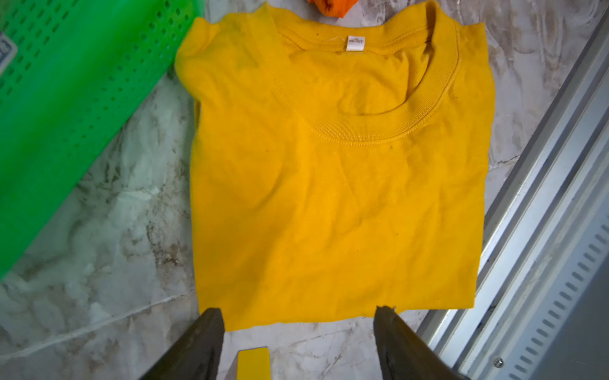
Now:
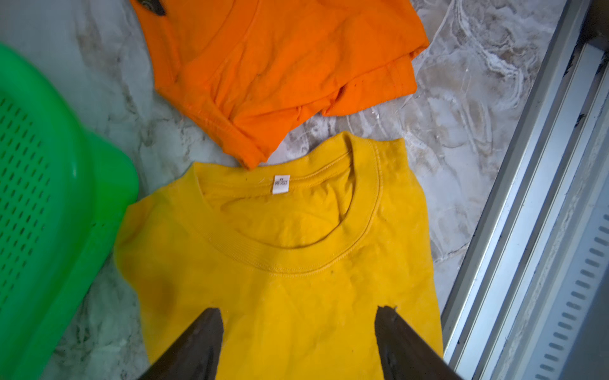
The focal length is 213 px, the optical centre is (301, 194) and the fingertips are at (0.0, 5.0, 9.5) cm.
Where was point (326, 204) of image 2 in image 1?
[398, 72]
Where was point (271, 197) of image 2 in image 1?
[344, 53]
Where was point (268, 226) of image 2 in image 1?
[332, 88]
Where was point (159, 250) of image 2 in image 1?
[225, 73]
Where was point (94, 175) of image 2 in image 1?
out of view
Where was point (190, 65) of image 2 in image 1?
out of view
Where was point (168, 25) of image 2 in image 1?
out of view
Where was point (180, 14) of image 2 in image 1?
out of view
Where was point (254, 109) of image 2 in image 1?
out of view
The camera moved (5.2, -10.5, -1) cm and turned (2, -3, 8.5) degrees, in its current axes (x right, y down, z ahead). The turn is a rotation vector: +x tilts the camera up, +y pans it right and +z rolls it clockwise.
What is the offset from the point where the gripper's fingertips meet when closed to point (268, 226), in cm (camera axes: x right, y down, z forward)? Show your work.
Match in image 1: (332, 88)
Lens distortion: small
Corrected for the turn = (332, 88) rotated by (-2, 3, -8.5) degrees = (327, 92)
Parallax in y = 92 - 226 = -134 px
Pixels from centre = 92 - 194 = -102 px
Depth = (focal length * move down - pixels from centre * move ahead) / parallax = (213 * (-10.5) - (-102) * (-1)) / (-134) = (-2236.5 - 102) / (-134) = -2338.5 / (-134) = 17.5 cm
Right of the camera: about -2.7 cm
Down from the camera: about 2.4 cm
Offset = (right, down, depth) - fingertips = (-2.7, 2.4, 17.5) - (0.0, 5.0, 9.5) = (-2.7, -2.6, 8.0) cm
Is that point where the fingertips would close? no
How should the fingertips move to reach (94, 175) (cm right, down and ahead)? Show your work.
Match in image 1: out of view, so can't triangulate
Estimated depth: about 12.0 cm
Right of the camera = (x - centre x) * depth / focal length = (94 - 301) * 12.0 / 213 = -11.7 cm
Down from the camera = (y - centre y) * depth / focal length = (175 - 194) * 12.0 / 213 = -1.1 cm
Offset = (right, down, depth) - fingertips = (-11.7, -1.1, 12.0) - (0.0, 5.0, 9.5) = (-11.7, -6.1, 2.5) cm
Is that point where the fingertips would close? no
